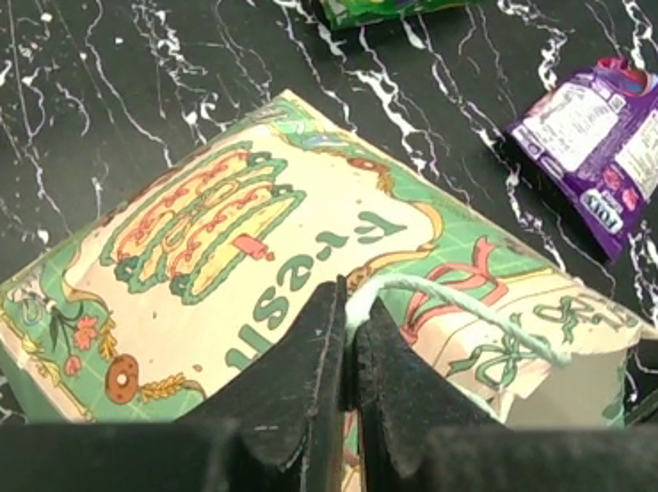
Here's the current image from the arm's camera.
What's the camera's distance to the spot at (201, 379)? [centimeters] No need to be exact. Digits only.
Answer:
24
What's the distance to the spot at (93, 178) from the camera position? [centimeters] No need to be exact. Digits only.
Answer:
45
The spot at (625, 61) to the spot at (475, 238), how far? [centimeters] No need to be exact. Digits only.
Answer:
40
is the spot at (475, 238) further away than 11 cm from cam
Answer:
yes
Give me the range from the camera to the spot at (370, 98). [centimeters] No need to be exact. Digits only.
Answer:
53
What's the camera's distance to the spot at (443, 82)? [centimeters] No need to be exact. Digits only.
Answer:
55
